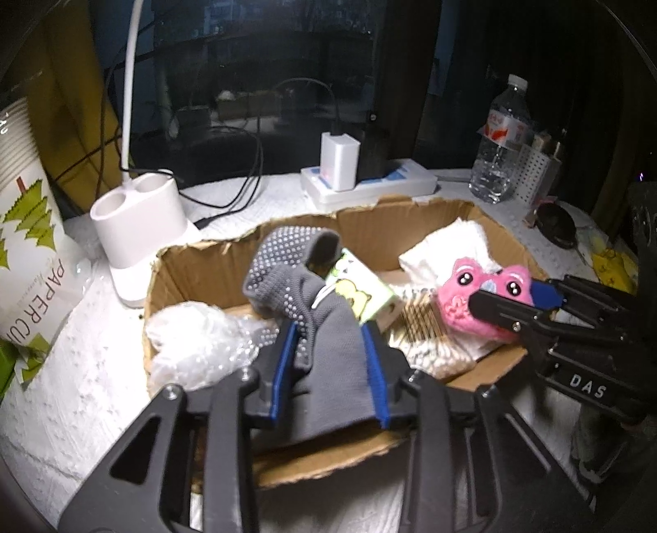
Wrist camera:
the surface at x=154, y=398-the gray dotted glove at x=304, y=304 closer to camera:
the surface at x=154, y=398
depth at the surface at x=240, y=116:
29.3 cm
camera-nearest of the surface at x=303, y=389 and the surface at x=180, y=102:
the surface at x=303, y=389
which farther the surface at x=262, y=97 vs the surface at x=346, y=281:
the surface at x=262, y=97
the surface at x=363, y=150 z distance from camera:
25.9 cm
range the gray dotted glove at x=304, y=304 to the surface at x=154, y=398:
7.8 cm
